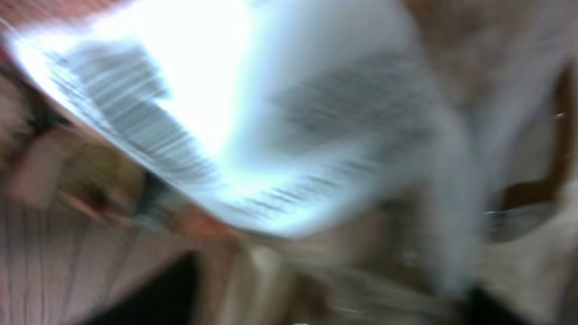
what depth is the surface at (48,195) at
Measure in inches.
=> 4.1
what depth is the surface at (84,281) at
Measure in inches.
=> 4.9
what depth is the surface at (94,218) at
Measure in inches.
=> 4.3
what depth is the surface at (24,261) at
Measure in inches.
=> 4.7
